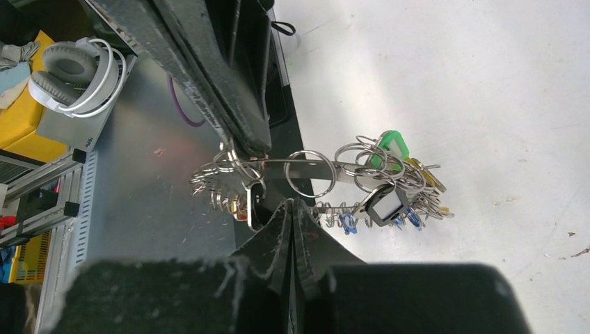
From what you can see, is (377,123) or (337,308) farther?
(377,123)

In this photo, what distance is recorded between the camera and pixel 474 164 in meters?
0.32

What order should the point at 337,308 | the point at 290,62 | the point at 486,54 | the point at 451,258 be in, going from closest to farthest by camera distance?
the point at 337,308, the point at 451,258, the point at 486,54, the point at 290,62

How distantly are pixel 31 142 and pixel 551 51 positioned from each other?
2.52 meters

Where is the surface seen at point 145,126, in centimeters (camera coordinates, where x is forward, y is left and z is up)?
(59.6, 30.1, 8.5)

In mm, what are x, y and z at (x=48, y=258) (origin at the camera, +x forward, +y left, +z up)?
(604, 503, -181)

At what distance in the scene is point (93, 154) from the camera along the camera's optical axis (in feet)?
2.12

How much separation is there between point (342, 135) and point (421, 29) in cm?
17.9

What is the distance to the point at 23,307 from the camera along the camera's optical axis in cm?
70.4

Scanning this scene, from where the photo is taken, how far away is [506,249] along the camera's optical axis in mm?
283

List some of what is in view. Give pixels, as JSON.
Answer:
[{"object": "dark-headed key", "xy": [253, 206]}, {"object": "keyring", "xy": [327, 182]}]

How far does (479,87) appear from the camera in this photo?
13.62 inches

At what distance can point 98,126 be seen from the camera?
637 millimetres

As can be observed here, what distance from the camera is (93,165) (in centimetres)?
63.3

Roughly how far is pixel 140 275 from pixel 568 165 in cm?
37.6

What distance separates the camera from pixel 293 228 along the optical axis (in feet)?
0.35

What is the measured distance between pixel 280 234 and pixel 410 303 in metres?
0.07
